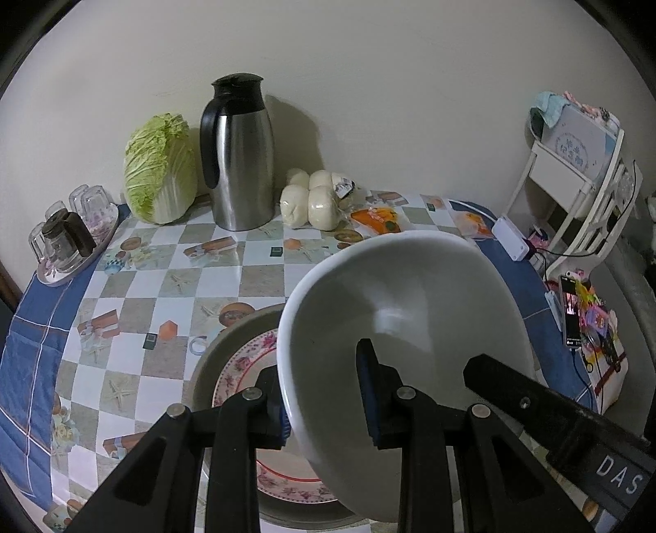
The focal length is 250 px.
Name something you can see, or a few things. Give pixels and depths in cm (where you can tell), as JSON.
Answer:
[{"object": "white shelf", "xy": [557, 176]}, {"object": "orange packet", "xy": [377, 215], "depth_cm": 44.1}, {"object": "phone", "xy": [570, 311]}, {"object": "steel jug", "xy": [241, 155], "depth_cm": 34.5}, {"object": "floral plate", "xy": [246, 361], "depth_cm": 23.8}, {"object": "cabbage", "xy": [160, 168], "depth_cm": 32.0}]

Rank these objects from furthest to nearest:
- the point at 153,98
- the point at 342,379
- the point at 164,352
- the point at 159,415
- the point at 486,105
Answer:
the point at 486,105, the point at 153,98, the point at 164,352, the point at 159,415, the point at 342,379

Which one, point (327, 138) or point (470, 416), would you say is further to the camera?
point (327, 138)

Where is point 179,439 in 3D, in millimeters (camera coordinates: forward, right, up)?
(53, -43, -46)

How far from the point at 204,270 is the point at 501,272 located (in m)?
0.575

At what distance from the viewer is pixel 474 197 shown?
613 millimetres

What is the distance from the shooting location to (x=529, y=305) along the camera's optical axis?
396mm

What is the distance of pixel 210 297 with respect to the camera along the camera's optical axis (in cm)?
33.3

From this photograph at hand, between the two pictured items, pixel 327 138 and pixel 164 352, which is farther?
pixel 327 138

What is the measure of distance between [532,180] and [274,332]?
0.886 m

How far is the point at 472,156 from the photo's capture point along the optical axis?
0.515 m

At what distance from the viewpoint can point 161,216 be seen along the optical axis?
0.389 meters

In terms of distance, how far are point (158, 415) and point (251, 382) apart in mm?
134

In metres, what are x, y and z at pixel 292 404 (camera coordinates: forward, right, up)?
(0.072, -0.011, -0.039)

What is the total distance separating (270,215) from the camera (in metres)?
0.461

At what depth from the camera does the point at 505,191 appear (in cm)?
59.8

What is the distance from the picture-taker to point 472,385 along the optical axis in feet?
0.319

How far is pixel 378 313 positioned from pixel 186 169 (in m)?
0.428
